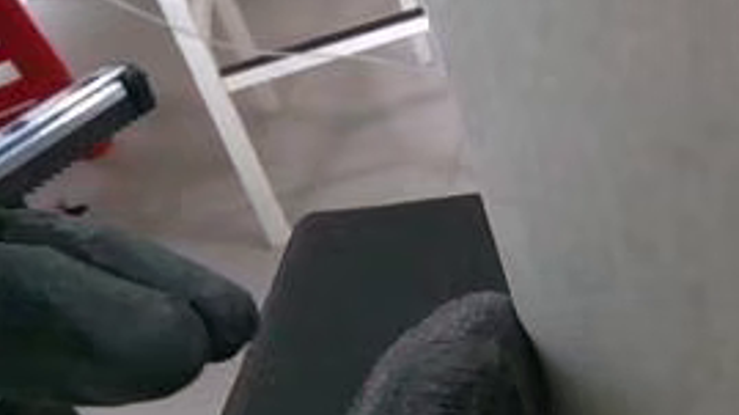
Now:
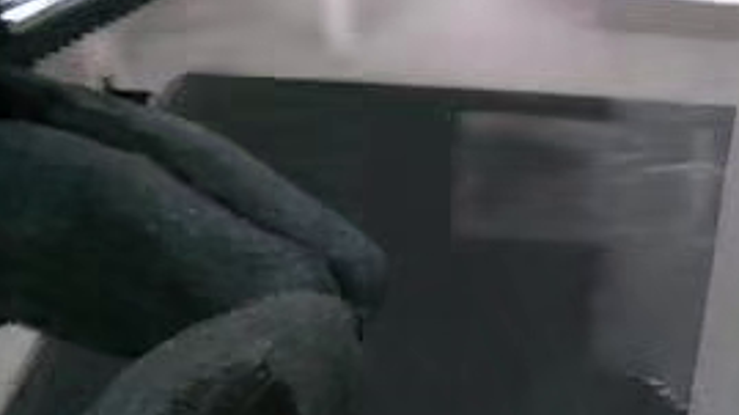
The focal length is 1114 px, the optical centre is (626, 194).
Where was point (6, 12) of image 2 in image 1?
out of view
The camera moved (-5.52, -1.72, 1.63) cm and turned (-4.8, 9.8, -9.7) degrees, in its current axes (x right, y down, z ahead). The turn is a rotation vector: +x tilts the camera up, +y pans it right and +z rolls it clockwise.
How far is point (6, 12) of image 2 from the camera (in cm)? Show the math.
Match in image 1: out of view, so can't triangulate
Estimated depth ≈ 16.6 cm
